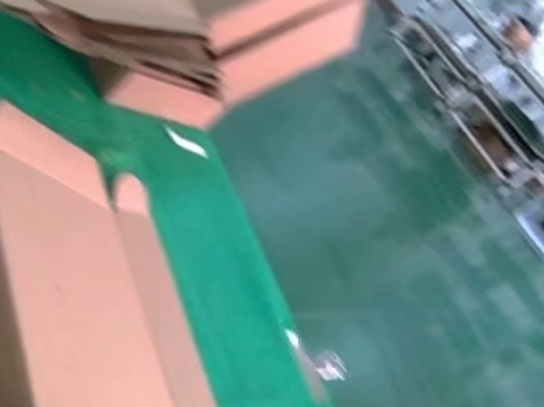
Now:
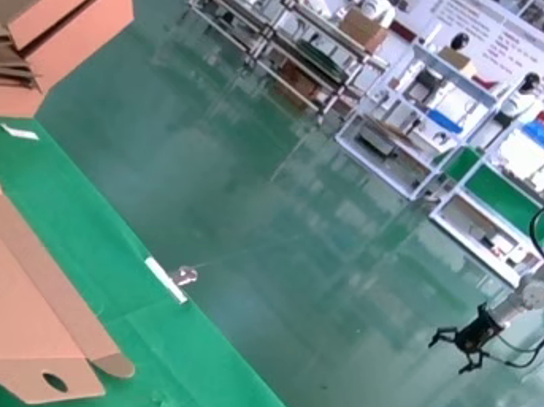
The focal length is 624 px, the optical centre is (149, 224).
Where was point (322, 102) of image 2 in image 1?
[512, 172]
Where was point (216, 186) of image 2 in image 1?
[369, 233]
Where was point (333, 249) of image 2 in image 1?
[480, 337]
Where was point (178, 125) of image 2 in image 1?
[346, 158]
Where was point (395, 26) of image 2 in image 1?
out of view
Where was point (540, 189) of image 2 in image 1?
out of view
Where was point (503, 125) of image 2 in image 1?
out of view
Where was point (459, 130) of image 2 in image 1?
out of view
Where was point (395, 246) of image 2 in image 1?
out of view
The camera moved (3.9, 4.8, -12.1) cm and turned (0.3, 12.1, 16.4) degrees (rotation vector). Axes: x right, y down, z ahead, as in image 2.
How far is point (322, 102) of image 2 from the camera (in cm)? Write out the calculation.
Same point in image 1: (512, 172)
Lens distortion: small
With the camera's turn undone = (512, 172) rotated by (-0.3, -12.1, -16.4) degrees = (329, 106)
Disparity in x = 329 − 322 = 7 px, too small to triangulate
Depth ≈ 558.1 cm
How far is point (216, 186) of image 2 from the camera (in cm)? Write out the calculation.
Same point in image 1: (369, 233)
Lens distortion: small
With the camera's turn undone = (369, 233) rotated by (-0.3, -12.1, -16.4) degrees = (225, 194)
Disparity in x = 225 − 216 = 9 px, too small to triangulate
Depth ≈ 331.7 cm
